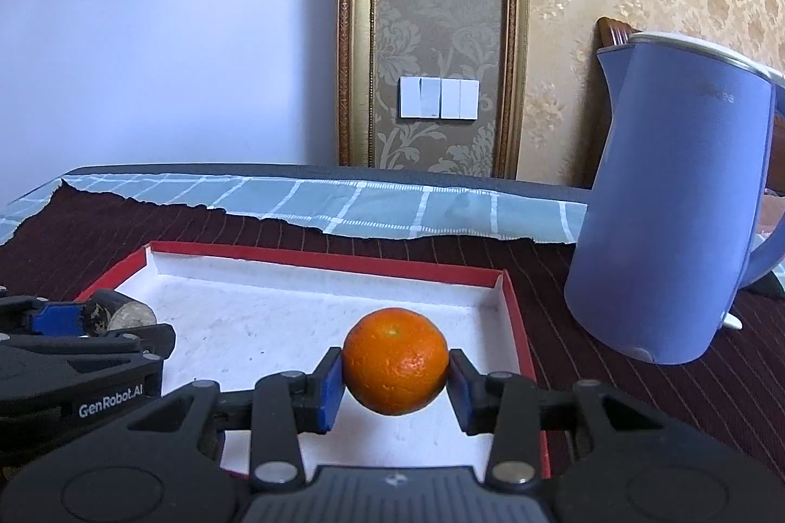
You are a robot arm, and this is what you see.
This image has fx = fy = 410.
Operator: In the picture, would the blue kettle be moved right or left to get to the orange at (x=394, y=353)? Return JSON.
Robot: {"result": "left"}
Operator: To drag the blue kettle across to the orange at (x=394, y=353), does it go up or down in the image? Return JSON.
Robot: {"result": "down"}
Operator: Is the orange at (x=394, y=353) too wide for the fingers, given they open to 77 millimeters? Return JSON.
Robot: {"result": false}
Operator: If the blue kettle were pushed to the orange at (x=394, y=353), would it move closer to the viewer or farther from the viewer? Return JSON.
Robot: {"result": "closer"}
